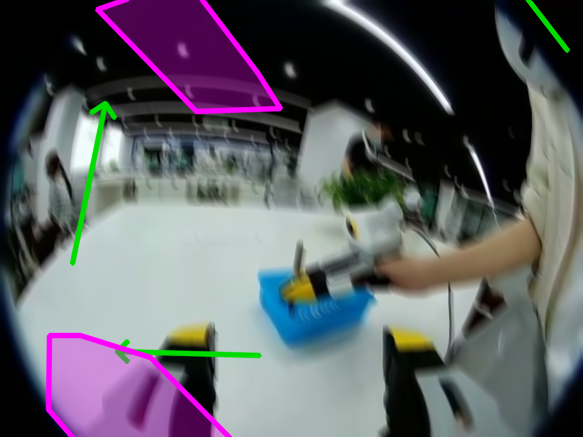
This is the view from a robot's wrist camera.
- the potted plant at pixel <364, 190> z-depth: 70.8 cm
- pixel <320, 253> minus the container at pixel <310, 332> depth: 35.3 cm
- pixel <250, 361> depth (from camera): 19.6 cm
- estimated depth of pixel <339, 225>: 105.6 cm
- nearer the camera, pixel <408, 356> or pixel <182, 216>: pixel <408, 356>
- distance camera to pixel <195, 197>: 388.0 cm
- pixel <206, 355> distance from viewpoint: 7.2 cm
